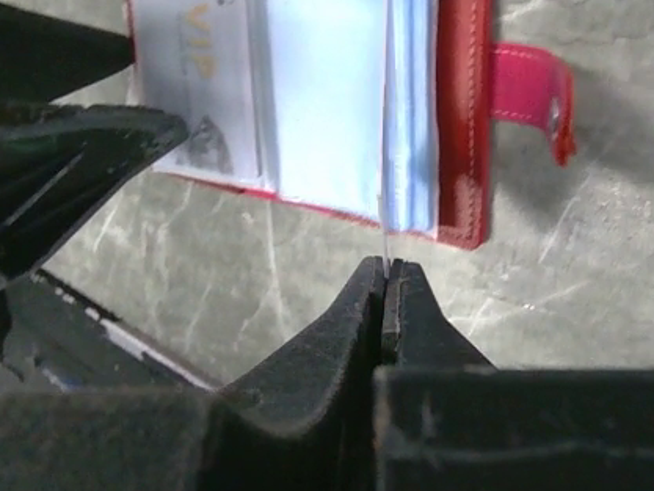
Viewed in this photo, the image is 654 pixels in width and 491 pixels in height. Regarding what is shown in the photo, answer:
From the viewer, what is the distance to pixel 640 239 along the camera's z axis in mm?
172

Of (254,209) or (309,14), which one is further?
(254,209)

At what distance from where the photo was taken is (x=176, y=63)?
0.258 m

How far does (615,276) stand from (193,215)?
0.180m

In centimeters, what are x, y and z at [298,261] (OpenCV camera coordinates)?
(-1.0, 0.6, 26.4)

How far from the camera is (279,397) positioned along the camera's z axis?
0.078m

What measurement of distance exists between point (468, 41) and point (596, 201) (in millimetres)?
56

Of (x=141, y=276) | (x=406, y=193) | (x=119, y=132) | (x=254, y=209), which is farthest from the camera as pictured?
(x=141, y=276)

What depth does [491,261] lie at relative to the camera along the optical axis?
20.6cm

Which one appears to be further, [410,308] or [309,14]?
[309,14]

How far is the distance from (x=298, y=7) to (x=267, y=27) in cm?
1.6

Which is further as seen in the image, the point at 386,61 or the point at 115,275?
the point at 115,275

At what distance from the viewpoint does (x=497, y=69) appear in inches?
7.14

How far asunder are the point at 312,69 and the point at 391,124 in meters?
0.033

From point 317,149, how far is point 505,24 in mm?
77

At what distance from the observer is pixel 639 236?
17.3 cm

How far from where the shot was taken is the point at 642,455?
0.030 m

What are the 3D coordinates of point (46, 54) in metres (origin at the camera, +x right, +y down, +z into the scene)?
(-0.104, -0.072, 0.264)

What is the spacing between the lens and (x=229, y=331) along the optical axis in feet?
1.016

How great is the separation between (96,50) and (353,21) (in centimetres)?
12.2

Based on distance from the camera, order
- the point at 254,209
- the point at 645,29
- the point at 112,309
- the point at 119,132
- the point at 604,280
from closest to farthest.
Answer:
the point at 645,29, the point at 604,280, the point at 119,132, the point at 254,209, the point at 112,309

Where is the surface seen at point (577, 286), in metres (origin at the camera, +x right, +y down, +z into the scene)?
(0.072, 0.012, 0.190)

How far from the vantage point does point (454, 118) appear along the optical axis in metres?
0.193
